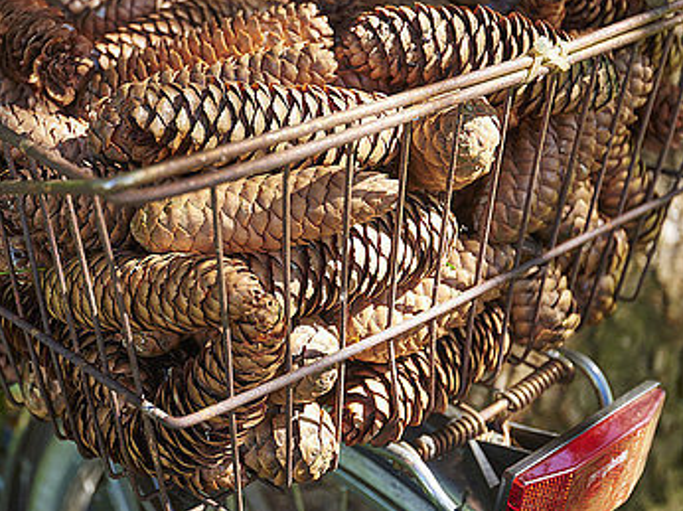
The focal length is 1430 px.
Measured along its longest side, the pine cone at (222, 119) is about 15 centimeters.
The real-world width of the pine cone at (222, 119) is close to 4 centimeters.
